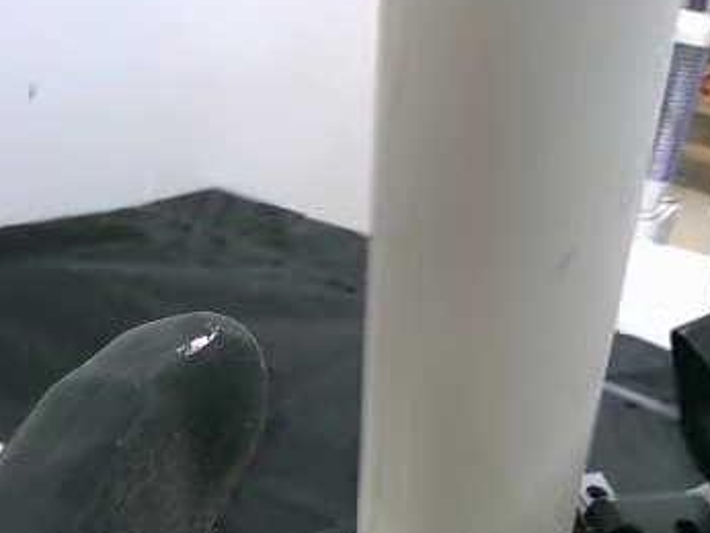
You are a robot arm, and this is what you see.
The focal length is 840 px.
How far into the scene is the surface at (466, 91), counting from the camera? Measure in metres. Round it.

0.10 m

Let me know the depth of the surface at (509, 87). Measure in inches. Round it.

4 in

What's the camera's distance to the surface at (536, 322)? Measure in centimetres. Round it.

11 cm

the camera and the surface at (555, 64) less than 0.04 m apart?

No

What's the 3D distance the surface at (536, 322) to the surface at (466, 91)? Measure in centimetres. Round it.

3 cm

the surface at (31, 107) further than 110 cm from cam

No

